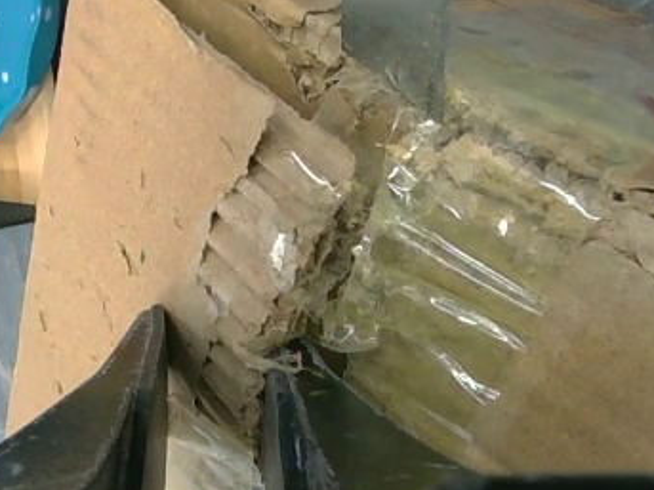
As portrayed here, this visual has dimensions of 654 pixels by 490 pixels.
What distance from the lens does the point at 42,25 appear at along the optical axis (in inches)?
16.03

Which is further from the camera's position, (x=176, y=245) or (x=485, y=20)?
(x=485, y=20)

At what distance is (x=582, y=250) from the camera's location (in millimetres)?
105

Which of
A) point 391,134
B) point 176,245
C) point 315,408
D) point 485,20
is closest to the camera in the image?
point 315,408

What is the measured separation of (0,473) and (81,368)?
10.6cm

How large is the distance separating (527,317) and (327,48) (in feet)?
0.17

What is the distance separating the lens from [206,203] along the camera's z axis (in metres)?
0.13

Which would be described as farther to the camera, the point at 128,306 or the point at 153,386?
the point at 128,306

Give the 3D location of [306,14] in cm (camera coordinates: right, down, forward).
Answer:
(-0.4, -3.8, 12.2)

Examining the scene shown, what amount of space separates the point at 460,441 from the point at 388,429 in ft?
0.11

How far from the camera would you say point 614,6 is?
262mm

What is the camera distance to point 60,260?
0.560ft

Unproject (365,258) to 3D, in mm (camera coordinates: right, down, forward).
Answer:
(6, 2, 118)

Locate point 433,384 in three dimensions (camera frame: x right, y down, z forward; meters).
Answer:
(0.016, 0.021, 0.118)

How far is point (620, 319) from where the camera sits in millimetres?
103

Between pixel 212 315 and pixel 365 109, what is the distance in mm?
44

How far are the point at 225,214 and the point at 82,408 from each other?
4.4cm

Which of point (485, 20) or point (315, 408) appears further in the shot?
point (485, 20)

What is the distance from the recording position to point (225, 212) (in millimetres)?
124

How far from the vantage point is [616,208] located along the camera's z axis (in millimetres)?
102

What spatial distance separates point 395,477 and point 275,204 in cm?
5.5

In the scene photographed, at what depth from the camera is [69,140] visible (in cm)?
15.9

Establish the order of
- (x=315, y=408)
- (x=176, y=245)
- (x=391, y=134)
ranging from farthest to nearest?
(x=176, y=245) > (x=391, y=134) > (x=315, y=408)
